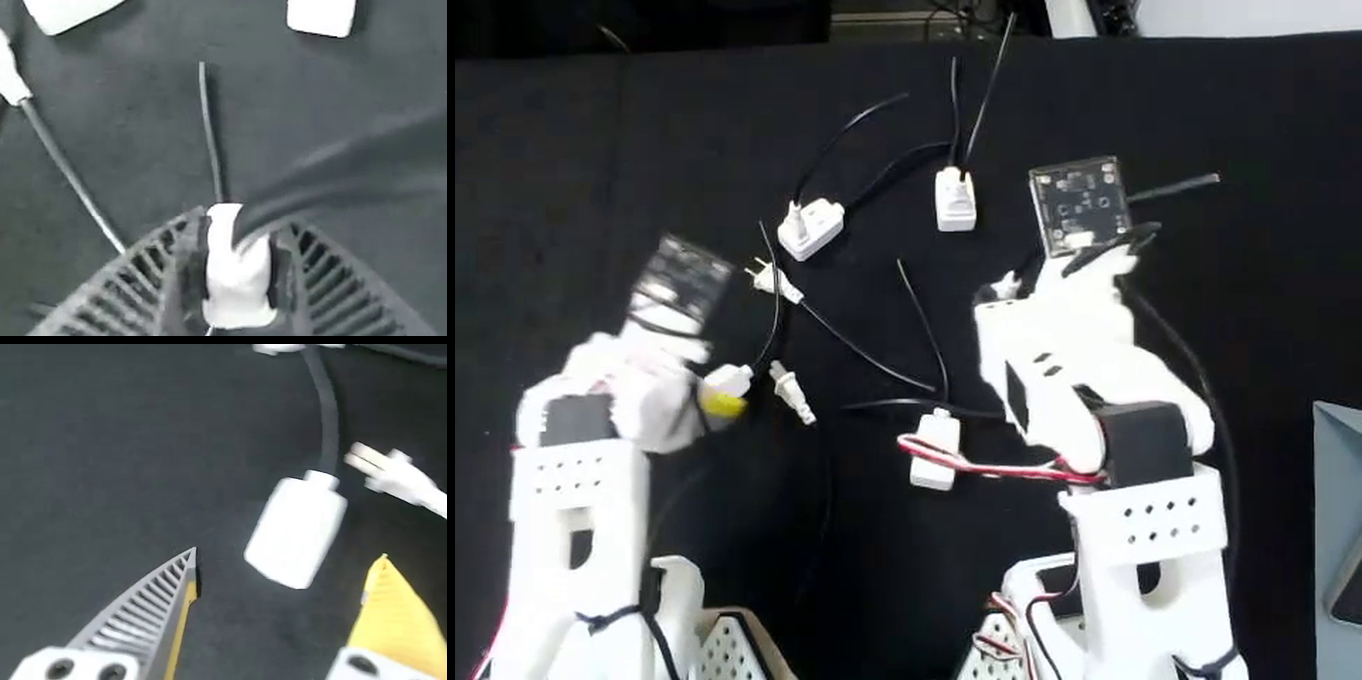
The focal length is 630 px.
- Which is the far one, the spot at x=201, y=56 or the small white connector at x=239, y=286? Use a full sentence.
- In this photo, of the spot at x=201, y=56 and the small white connector at x=239, y=286, the more distant one is the spot at x=201, y=56.
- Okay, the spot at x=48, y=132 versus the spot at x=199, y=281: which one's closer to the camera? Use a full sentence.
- Of the spot at x=199, y=281 and the spot at x=48, y=132, the one nearer the lens is the spot at x=199, y=281.
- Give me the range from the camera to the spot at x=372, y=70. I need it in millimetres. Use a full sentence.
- In this image, the depth of the spot at x=372, y=70 is roughly 289mm.
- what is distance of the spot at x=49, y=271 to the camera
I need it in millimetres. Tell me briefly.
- The spot at x=49, y=271 is at a depth of 277mm.
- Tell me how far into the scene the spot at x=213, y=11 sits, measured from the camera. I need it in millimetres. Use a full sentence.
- The distance from the camera to the spot at x=213, y=11 is 306mm.
